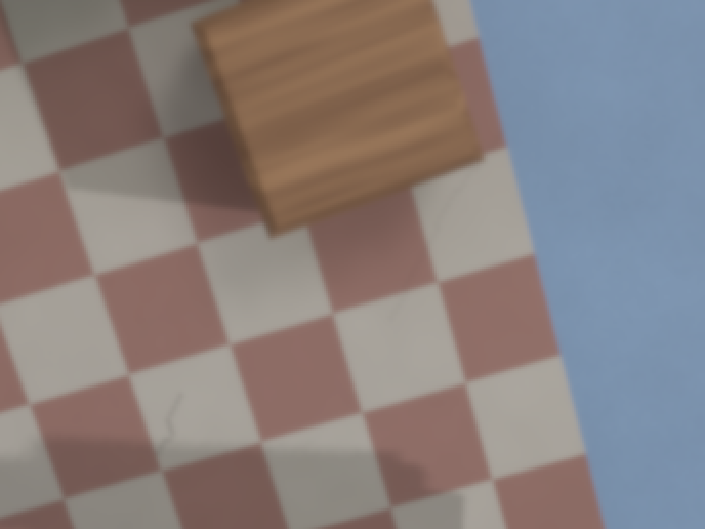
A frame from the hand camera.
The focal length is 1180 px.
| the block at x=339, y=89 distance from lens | 5.3 inches |
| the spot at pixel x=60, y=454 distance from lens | 6.5 inches |
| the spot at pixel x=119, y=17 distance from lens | 6.2 inches |
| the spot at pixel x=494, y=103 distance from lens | 6.4 inches |
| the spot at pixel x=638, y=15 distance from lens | 6.5 inches |
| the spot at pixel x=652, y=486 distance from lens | 6.9 inches |
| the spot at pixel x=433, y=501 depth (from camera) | 6.8 inches |
